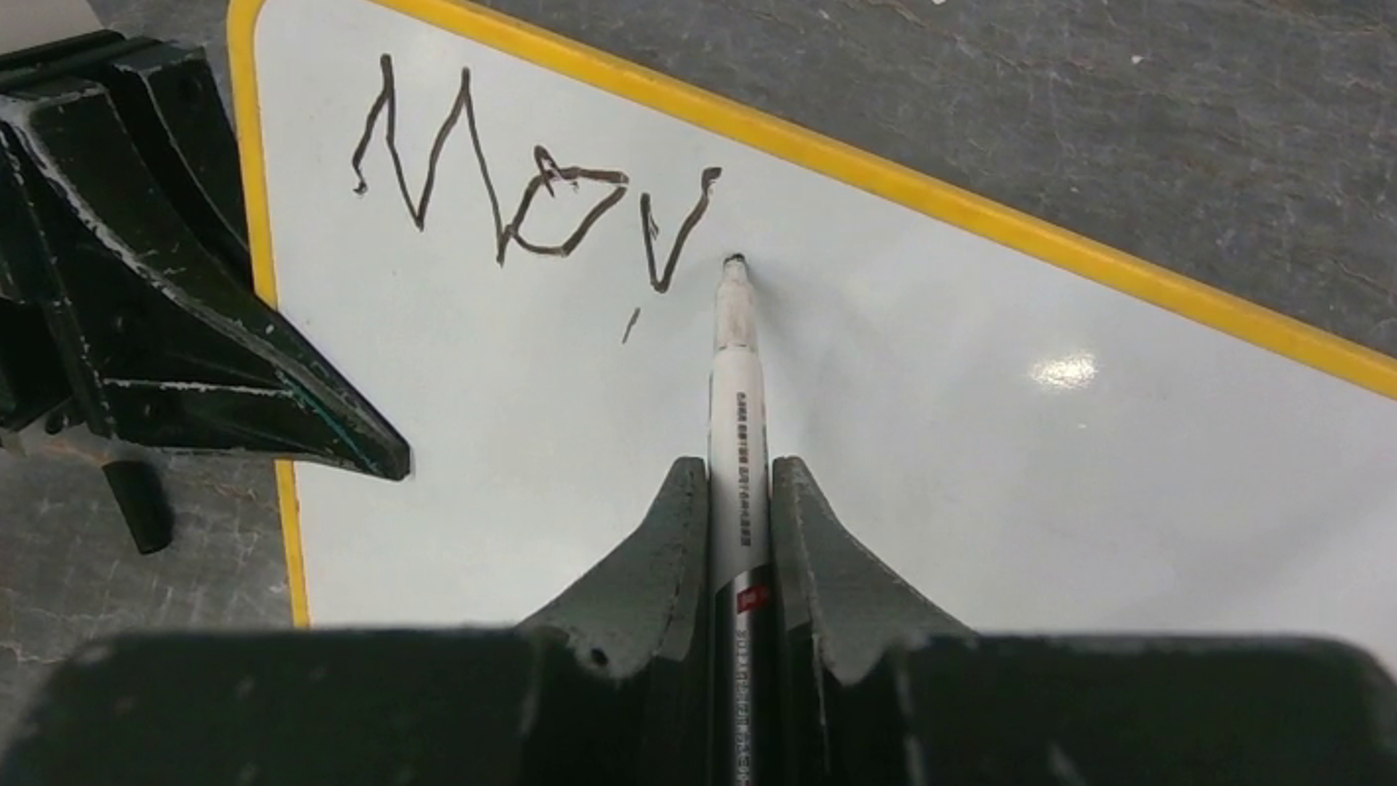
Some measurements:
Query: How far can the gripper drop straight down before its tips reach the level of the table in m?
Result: 0.220 meters
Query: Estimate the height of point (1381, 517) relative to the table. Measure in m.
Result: 0.197 meters
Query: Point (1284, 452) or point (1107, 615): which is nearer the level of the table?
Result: point (1107, 615)
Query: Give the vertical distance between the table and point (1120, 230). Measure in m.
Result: 0.000 meters
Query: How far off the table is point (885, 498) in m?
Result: 0.163 meters
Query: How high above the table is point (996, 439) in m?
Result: 0.183 meters
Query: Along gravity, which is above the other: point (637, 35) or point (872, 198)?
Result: point (872, 198)
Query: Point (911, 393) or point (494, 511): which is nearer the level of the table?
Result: point (494, 511)
